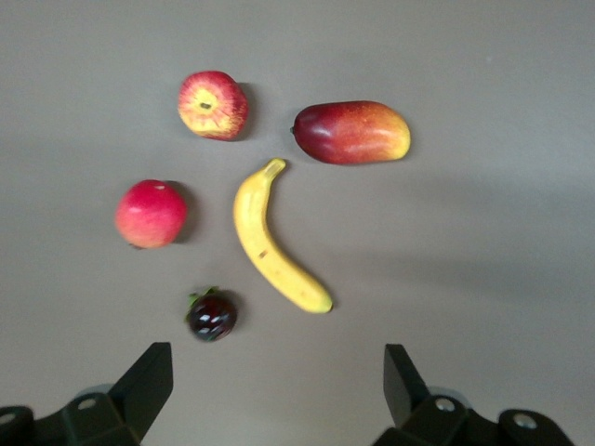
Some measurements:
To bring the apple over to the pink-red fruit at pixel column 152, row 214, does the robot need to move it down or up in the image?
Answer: Down
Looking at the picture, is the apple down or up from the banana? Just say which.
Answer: Up
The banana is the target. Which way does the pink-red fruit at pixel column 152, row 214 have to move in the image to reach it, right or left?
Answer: Right
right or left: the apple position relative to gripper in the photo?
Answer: Left
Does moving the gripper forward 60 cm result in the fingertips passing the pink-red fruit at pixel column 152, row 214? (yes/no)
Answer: Yes
